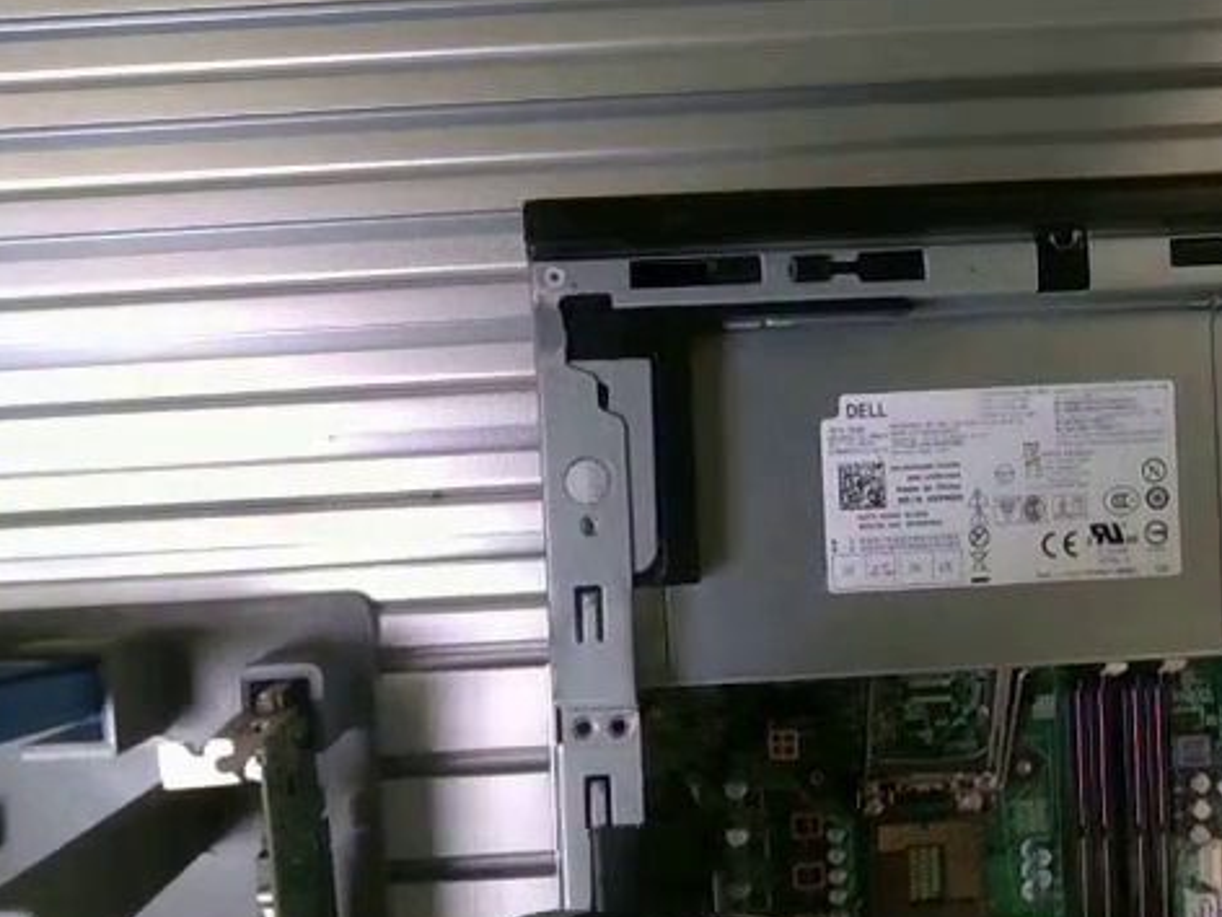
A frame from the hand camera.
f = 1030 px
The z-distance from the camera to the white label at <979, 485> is 9in.
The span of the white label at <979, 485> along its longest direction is 3in.
